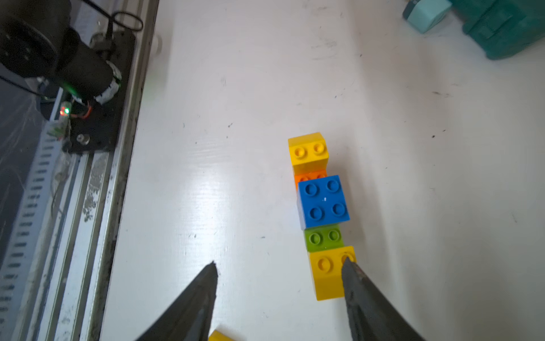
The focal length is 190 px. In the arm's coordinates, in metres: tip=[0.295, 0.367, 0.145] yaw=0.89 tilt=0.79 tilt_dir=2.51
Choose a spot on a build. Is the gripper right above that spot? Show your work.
Build: pixel (323, 203)
Going straight down, the gripper lands at: (279, 254)
Error right in the image ≈ 0.037 m
Error up in the image ≈ 0.042 m
Image right, in the arm's axes = (cos(yaw), sin(yaw)) = (cos(0.89), sin(0.89)) = (0.629, 0.777)
Image up, in the arm's axes = (-sin(yaw), cos(yaw)) = (-0.777, 0.629)
Move = error right × image right + error up × image up = 0.037 × (0.629, 0.777) + 0.042 × (-0.777, 0.629) = (-0.009, 0.055) m
New position = tip + move = (0.295, 0.367) + (-0.009, 0.055) = (0.286, 0.422) m
Length of the move = √((-0.009)² + 0.055²) = 0.056 m
Lined up (within 0.02 m)? 0.056 ≥ 0.02, so no
